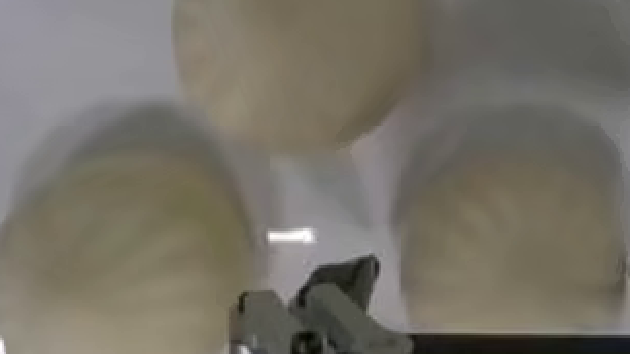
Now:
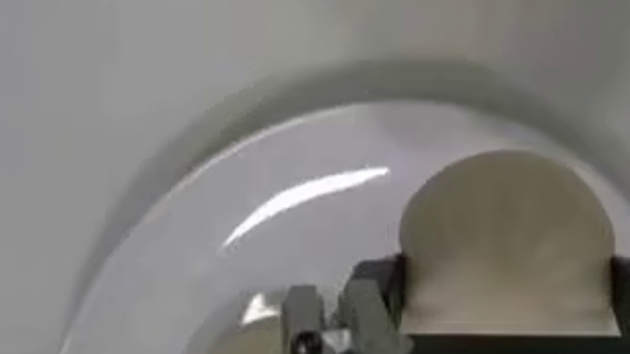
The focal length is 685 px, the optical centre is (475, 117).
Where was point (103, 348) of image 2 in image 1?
out of view
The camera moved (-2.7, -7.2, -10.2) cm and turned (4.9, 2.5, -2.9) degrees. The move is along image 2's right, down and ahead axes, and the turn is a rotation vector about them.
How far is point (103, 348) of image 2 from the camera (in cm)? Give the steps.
Match in image 1: out of view, so can't triangulate
Depth ≈ 30.3 cm
